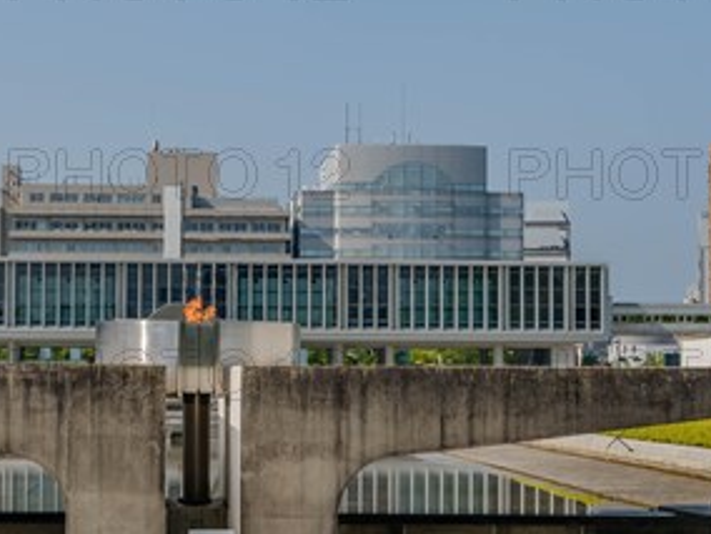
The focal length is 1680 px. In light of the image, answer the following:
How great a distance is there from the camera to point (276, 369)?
965 inches

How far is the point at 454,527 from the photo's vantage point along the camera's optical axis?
2933cm

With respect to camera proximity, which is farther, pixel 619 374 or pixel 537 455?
pixel 537 455

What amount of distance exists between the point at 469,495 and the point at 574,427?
2099cm

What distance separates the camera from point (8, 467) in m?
58.5

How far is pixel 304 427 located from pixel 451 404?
7.27 feet

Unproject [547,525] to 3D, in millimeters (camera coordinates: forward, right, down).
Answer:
(29858, 3350, 4525)

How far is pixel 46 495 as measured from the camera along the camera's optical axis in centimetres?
4399

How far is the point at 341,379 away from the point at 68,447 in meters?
4.08

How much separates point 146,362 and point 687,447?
106 ft

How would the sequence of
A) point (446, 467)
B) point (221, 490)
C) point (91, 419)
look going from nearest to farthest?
point (91, 419), point (221, 490), point (446, 467)

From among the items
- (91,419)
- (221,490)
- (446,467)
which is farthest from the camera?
(446,467)

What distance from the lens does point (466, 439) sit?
81.5ft

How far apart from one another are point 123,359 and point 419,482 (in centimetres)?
2637

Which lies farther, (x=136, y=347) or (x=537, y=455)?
(x=537, y=455)

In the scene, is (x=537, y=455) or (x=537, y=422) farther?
(x=537, y=455)

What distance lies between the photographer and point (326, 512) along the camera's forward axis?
2454 centimetres

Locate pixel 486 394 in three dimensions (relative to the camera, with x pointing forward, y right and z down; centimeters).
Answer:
(2499, 193, 188)

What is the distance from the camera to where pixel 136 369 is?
2430cm

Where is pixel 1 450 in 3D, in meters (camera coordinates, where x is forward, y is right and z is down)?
(24.36, -5.17, 2.67)

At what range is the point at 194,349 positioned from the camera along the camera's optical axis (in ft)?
86.5

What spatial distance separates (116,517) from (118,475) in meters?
0.61

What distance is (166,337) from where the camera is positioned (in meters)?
26.4
